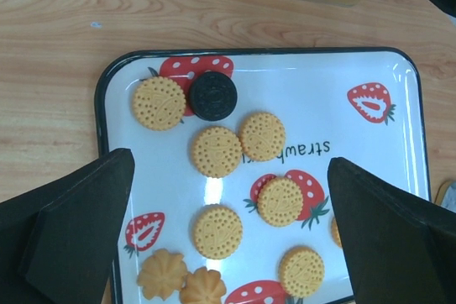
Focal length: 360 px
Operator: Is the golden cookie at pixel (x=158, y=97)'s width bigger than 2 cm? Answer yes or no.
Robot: yes
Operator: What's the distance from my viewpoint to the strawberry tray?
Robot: 39.6 cm
